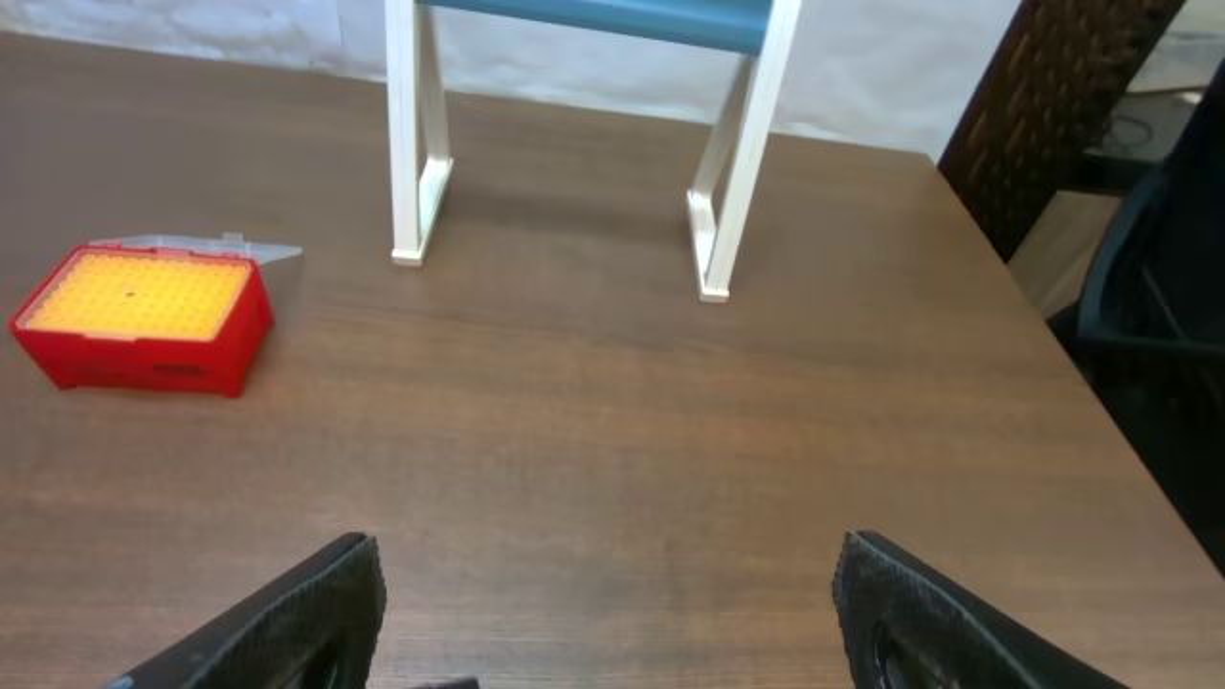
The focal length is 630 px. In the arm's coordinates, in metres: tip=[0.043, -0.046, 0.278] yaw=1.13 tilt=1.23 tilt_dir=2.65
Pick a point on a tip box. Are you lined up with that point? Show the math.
Tip box: at (144, 316)
Going straight down, the gripper lands: below the image
Gap right in the image ≈ -0.283 m
Gap up in the image ≈ 0.238 m
Image right, in the arm's axes = (cos(yaw), sin(yaw)) = (cos(1.13), sin(1.13)) = (0.427, 0.904)
Image up, in the arm's axes = (-sin(yaw), cos(yaw)) = (-0.904, 0.427)
Move = gap right × image right + gap up × image up = -0.283 × (0.427, 0.904) + 0.238 × (-0.904, 0.427) = (-0.336, -0.154) m
Target = tip + move = (0.043, -0.046) + (-0.336, -0.154) = (-0.293, -0.200) m
Length of the move = √((-0.336)² + (-0.154)²) = 0.370 m
Lined up (within 0.02 m)? 0.370 ≥ 0.02, so no
